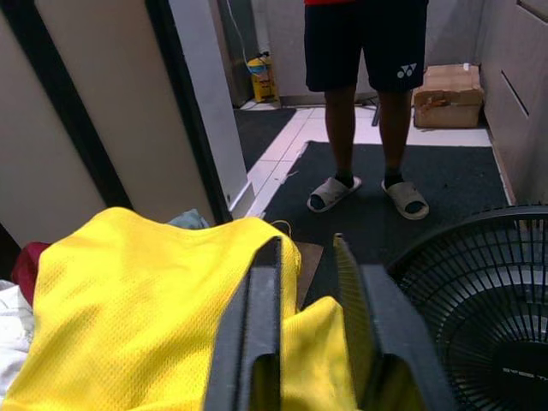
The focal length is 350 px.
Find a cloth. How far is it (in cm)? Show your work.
Pixel: (378, 21)
Edges: (305, 45), (424, 45)
Apparent span = 424 - 305 = 119 px
True span ≈ 33.3 cm
Distance = focal length · true span / apparent span = 350 · 33.3 / 119 = 97.9 cm
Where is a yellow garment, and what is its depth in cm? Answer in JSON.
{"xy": [134, 293], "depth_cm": 13.6}
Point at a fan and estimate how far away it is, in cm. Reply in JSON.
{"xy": [474, 277], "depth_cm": 33.5}
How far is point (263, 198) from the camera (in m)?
1.37
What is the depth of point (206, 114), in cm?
105.4
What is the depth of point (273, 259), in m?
0.09
